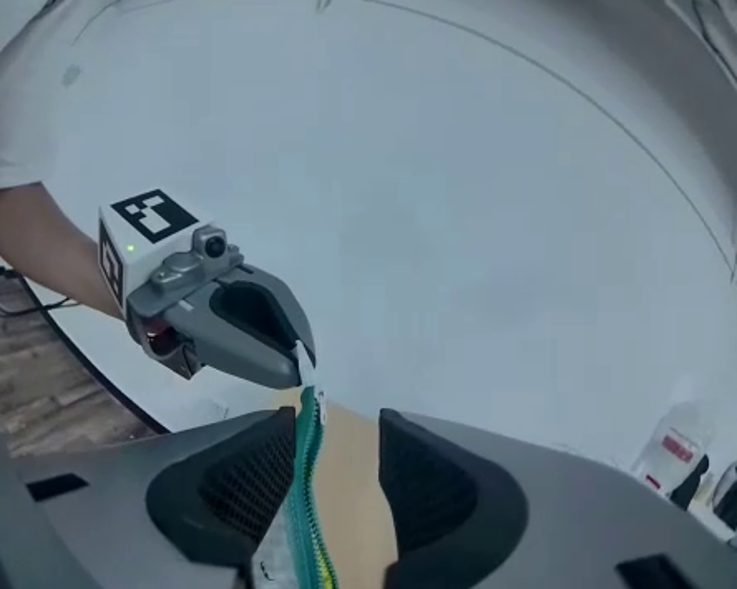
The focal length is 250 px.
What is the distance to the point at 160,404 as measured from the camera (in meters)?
0.857

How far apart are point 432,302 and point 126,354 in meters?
1.326

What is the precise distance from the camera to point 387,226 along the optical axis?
2.459 ft

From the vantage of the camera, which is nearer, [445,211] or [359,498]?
[359,498]

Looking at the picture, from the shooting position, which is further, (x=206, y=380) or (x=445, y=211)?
(x=206, y=380)

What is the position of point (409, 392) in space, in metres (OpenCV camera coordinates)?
(0.139, 0.326, 0.813)

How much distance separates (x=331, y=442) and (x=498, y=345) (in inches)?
23.56

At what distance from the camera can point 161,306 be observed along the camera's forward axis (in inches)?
5.41

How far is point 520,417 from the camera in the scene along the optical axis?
821 millimetres

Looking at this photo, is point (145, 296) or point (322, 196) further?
point (322, 196)

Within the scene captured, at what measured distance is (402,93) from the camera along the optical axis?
0.694m

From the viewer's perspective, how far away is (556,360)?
0.795 m

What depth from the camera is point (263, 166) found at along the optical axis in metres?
0.729

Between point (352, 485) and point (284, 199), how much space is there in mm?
793

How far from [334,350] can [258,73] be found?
1049mm

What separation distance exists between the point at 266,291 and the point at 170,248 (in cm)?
8.1

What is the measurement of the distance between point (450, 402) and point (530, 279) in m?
0.483

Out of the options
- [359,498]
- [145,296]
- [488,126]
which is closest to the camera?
[145,296]

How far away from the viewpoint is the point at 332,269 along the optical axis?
768 millimetres

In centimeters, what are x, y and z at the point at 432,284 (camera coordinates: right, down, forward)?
(19.7, -3.0, 76.8)

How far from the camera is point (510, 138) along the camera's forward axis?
2.321 ft

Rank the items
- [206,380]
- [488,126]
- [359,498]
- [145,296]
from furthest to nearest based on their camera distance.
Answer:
[206,380] > [488,126] > [359,498] > [145,296]

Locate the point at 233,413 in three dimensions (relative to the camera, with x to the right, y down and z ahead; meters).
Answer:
(-0.517, 0.475, 0.842)
